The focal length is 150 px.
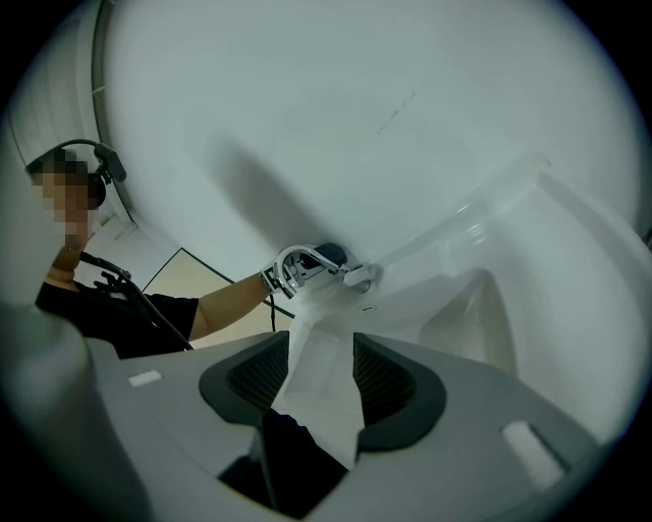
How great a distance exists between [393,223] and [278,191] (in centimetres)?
31.5

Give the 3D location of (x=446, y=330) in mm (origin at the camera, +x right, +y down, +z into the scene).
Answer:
(288, 175, 278)

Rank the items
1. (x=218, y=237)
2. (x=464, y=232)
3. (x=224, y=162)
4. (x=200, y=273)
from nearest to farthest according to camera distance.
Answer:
(x=464, y=232), (x=224, y=162), (x=218, y=237), (x=200, y=273)

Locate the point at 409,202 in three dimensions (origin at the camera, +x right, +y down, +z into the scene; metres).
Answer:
(0.187, -0.115, 0.297)

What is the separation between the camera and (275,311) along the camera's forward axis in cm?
104.0

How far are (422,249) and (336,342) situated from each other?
0.481 metres

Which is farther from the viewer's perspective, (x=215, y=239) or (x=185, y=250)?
(x=185, y=250)

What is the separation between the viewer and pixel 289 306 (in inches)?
38.54

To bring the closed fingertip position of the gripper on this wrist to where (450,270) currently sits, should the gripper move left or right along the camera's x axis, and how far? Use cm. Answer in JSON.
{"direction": "right", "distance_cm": 26.6}

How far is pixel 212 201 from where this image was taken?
513 millimetres

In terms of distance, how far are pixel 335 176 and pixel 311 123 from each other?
12.3 cm

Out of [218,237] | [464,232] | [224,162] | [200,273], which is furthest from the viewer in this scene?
[200,273]

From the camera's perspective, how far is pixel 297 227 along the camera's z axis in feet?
1.571

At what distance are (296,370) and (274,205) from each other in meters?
0.593

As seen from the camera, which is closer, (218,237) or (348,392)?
(348,392)

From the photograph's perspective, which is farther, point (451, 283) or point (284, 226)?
point (284, 226)

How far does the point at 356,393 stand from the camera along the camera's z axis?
1.201 feet

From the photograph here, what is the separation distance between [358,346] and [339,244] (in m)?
0.379

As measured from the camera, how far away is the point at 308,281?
69.7cm

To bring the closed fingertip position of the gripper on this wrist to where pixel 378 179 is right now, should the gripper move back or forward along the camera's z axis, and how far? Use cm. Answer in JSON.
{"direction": "forward", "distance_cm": 18.4}

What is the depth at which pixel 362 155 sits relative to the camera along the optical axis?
26.9cm

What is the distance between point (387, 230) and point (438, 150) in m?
0.210

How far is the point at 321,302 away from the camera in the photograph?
26.50 inches

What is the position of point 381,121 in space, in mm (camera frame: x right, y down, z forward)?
(105, -238, 212)

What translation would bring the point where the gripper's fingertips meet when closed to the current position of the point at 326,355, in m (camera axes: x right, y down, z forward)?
(0.023, 0.341, 0.437)

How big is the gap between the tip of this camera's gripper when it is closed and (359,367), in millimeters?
44

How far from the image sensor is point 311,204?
39.9 centimetres
